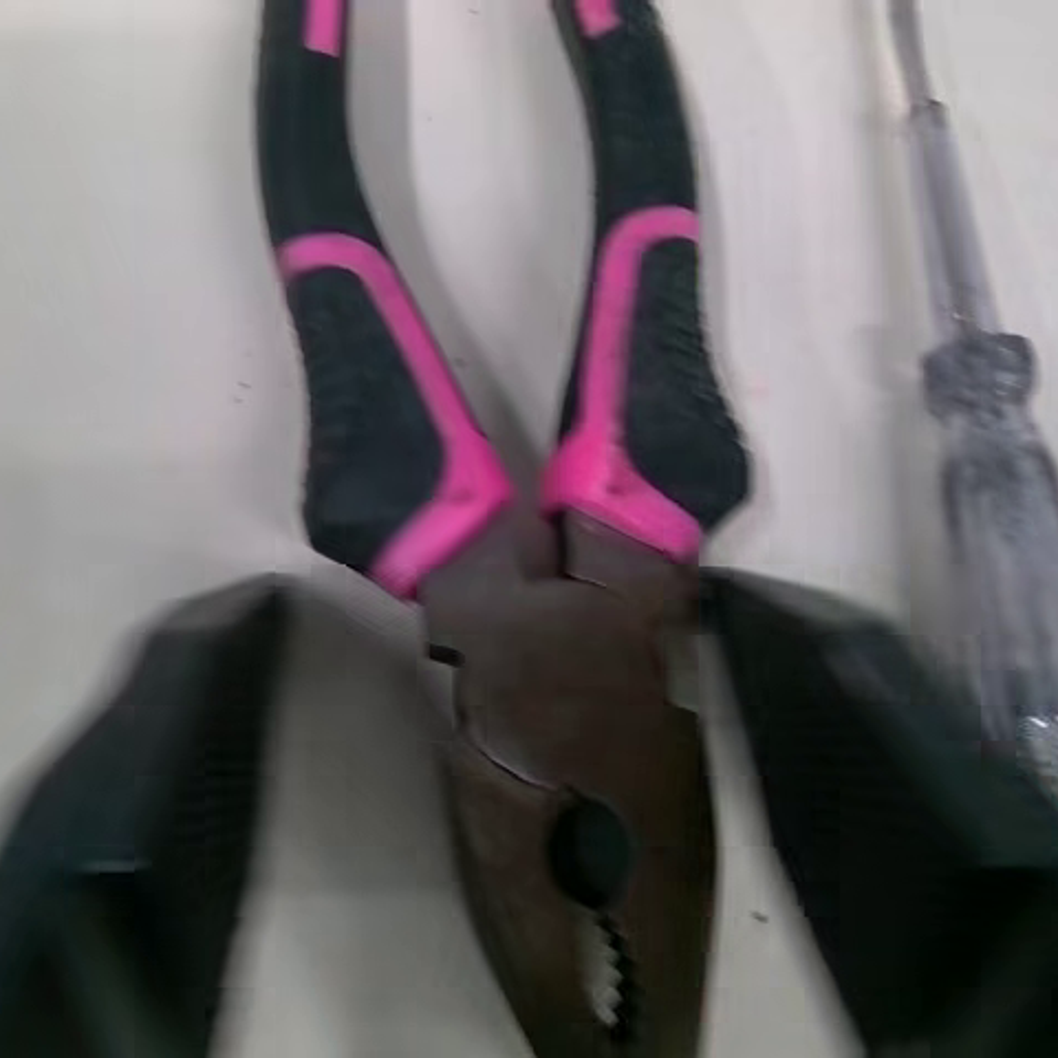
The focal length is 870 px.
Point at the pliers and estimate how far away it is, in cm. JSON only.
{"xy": [571, 761], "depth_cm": 8.3}
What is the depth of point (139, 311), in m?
0.109
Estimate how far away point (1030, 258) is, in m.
0.111
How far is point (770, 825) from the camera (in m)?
0.089
